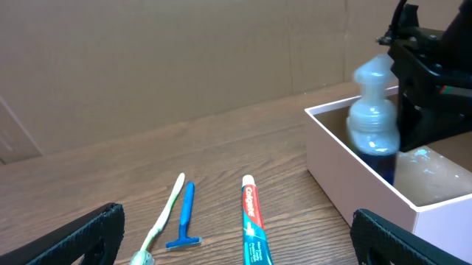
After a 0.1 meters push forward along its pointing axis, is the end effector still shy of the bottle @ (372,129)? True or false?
True.
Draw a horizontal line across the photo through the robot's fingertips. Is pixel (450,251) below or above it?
Below.
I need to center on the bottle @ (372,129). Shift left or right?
right
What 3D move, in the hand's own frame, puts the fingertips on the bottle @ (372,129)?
Right: 0.147 meters / down: 0.037 meters / forward: 0.161 meters.
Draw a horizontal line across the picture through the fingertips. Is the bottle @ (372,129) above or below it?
Above.
